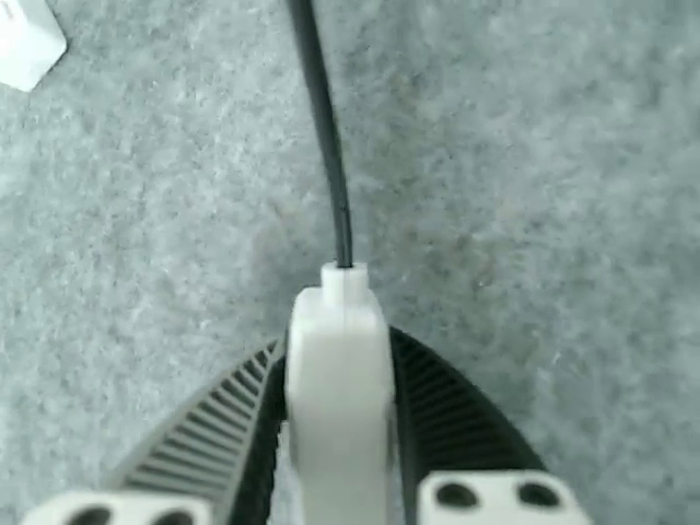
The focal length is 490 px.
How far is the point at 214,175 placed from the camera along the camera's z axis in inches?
6.79

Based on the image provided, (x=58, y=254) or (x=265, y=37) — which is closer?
(x=265, y=37)

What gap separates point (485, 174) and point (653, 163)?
0.04m

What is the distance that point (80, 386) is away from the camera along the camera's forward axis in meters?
0.19

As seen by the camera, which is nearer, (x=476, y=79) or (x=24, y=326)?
(x=476, y=79)

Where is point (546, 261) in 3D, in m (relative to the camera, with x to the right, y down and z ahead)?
(0.051, 0.000, 0.126)

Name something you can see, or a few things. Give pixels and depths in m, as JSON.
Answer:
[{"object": "white two-prong plug", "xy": [336, 311], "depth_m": 0.110}]

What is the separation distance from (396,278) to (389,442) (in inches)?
1.95

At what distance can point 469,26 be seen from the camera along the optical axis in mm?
139

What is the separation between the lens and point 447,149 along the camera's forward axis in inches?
5.46

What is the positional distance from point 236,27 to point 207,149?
1.71 inches

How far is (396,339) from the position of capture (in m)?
0.12

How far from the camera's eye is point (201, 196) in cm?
17.4

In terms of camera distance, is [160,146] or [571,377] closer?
[571,377]

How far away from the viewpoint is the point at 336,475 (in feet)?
0.35

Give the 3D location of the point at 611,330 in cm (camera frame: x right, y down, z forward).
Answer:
(6.3, 1.6, 11.9)

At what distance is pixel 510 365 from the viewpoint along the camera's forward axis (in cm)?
12.8

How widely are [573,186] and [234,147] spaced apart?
0.11 m
